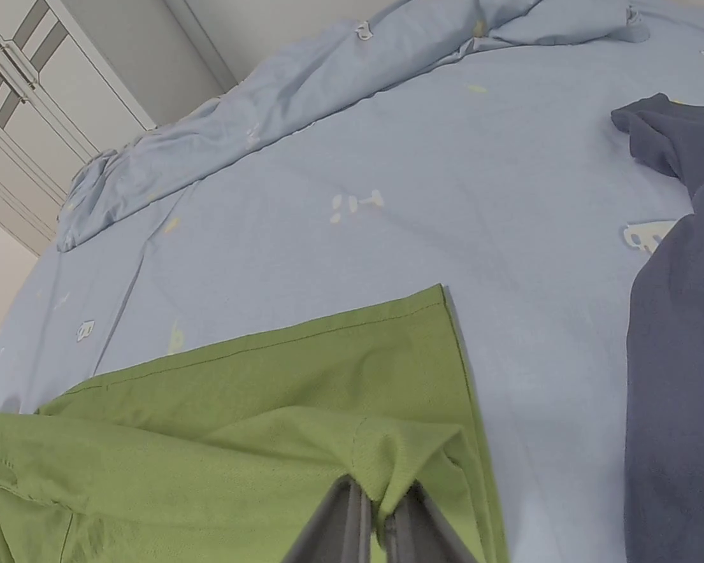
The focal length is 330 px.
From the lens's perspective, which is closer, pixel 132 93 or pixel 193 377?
pixel 193 377

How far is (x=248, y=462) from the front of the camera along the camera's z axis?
0.156 meters

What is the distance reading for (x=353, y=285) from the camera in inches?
8.97

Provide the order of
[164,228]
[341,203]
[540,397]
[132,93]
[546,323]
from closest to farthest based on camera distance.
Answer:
[540,397], [546,323], [341,203], [164,228], [132,93]

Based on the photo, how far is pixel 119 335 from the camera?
1.075 feet

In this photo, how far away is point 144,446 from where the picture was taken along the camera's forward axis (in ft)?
0.596

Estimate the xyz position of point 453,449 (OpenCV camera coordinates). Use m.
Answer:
(0.045, 0.075, 0.132)

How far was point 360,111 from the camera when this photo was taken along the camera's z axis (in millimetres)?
419

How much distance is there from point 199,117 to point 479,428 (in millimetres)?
746

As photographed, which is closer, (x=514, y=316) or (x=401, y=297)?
(x=514, y=316)

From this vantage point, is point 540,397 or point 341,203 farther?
point 341,203

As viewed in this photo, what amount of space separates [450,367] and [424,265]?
7.6 centimetres

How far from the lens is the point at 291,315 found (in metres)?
0.234

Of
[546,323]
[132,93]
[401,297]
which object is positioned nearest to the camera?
[546,323]

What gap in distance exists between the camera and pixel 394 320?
0.193 meters

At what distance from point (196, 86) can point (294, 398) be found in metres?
1.506

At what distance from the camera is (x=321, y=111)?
0.452m

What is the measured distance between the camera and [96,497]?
175 mm

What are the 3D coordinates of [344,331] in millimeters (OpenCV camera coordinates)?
(-4, 31, 204)

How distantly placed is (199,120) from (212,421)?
0.580 meters

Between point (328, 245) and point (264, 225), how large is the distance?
0.314 ft

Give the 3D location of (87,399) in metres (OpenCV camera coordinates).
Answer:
(-0.268, 0.112, 0.268)

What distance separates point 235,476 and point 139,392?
0.149 meters
